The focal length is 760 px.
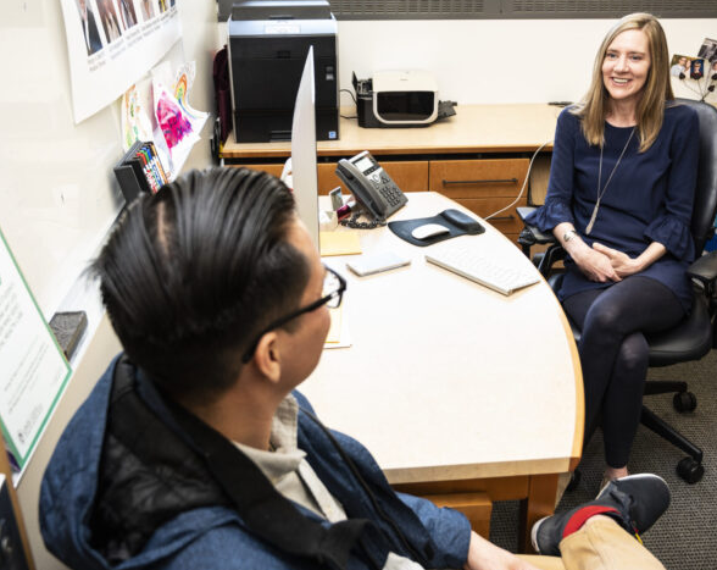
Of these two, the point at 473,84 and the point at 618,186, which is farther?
the point at 473,84

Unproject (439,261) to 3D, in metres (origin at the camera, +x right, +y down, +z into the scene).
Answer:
(0.20, -0.06, 1.89)

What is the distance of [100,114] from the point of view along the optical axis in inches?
60.5

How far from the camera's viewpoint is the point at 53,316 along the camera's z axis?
1222 millimetres

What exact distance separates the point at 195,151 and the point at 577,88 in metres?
1.92

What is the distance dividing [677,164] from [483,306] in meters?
0.96

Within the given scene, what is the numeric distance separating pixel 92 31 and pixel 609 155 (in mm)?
1549

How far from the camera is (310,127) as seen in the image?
5.01 ft

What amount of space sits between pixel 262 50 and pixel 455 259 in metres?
1.45

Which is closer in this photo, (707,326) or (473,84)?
(707,326)

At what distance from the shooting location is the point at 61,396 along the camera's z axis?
1.12 m

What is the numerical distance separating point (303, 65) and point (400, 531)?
7.16ft

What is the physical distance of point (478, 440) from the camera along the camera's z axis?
126cm

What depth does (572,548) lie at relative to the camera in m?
1.32

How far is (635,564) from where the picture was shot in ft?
4.12

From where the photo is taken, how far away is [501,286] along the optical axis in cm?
176

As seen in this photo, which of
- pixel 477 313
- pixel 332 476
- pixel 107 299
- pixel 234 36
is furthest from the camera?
pixel 234 36

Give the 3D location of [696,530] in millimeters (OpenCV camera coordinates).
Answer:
(931, 674, 2071)

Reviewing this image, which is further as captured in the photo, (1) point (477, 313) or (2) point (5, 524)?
(1) point (477, 313)

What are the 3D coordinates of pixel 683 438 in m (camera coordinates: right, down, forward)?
(0.99, 0.47, 2.30)

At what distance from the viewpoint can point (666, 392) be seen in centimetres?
256

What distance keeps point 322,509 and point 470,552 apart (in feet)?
1.10

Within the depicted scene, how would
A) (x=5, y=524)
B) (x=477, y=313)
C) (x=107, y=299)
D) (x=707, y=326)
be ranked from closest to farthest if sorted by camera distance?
(x=5, y=524) → (x=107, y=299) → (x=477, y=313) → (x=707, y=326)
